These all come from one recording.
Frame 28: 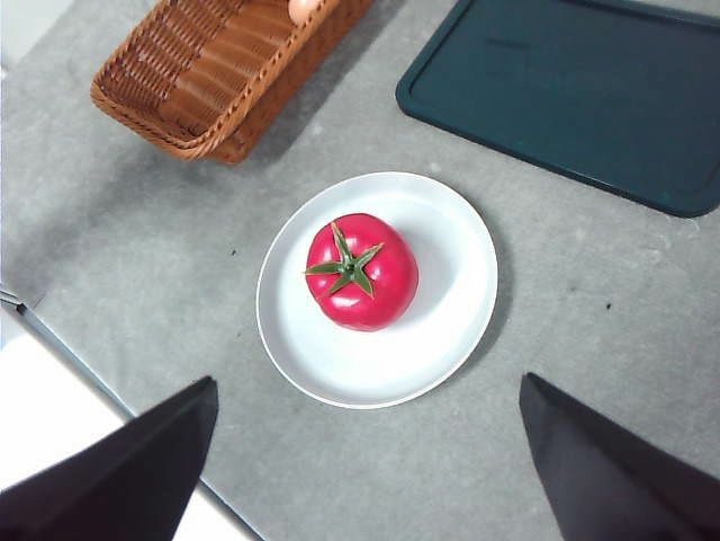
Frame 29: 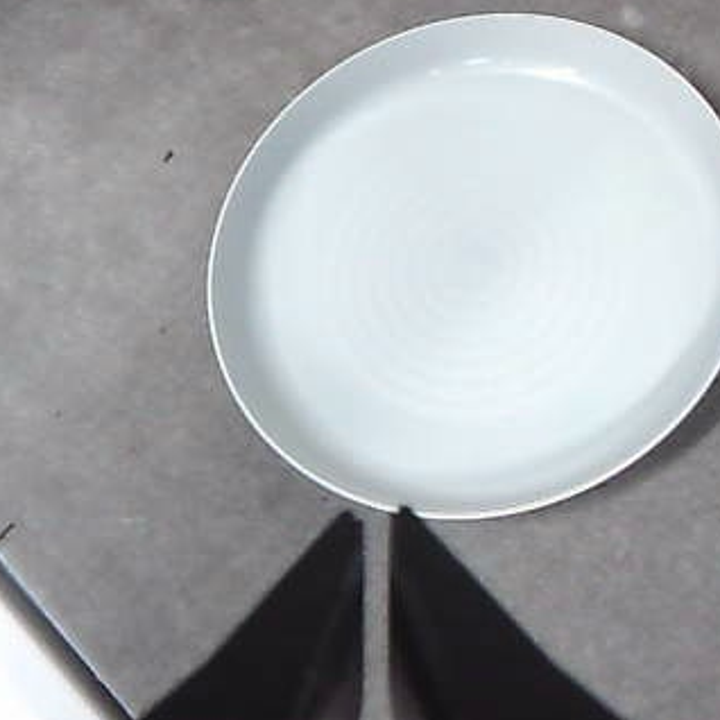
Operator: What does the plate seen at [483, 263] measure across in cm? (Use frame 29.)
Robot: around 18.4 centimetres
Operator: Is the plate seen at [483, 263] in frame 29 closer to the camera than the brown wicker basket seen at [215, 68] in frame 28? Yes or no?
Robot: yes
